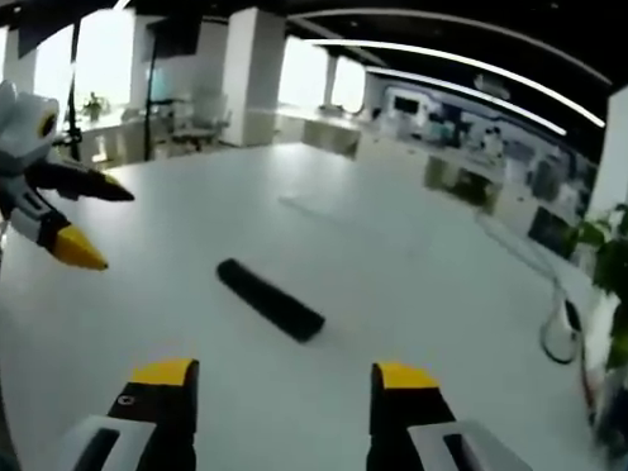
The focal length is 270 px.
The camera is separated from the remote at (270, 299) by 29.9 centimeters.
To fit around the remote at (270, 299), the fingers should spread 3.8 centimeters.
